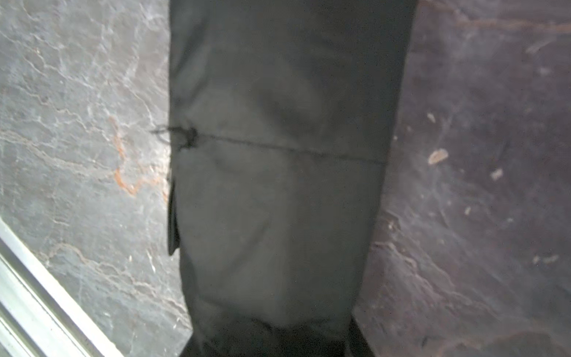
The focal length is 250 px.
How far off is the surface at (97, 305) from whoever took this picture, in m? Leave out the unit. -> 0.115
What's the straight distance from the surface at (393, 198) over to the surface at (4, 65), in m? Leave out the unit. -> 0.188
please estimate depth for the surface at (4, 65)
In m, please. Leave out the unit. -> 0.112
What's the spatial distance between the surface at (132, 190) and the surface at (97, 305), in m? Leave out the unit. -> 0.060
what depth is the surface at (132, 190) at
In m, please. Leave out the unit. -> 0.108
